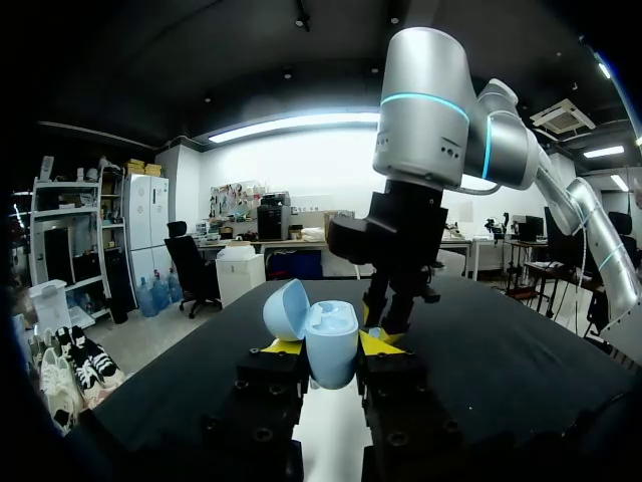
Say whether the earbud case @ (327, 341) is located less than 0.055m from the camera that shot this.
no
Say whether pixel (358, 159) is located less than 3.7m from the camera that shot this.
yes
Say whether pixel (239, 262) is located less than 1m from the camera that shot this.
no
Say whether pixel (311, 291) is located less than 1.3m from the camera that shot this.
yes
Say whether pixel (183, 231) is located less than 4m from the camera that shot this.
yes
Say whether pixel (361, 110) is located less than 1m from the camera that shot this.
no
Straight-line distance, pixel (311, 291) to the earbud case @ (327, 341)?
0.48m
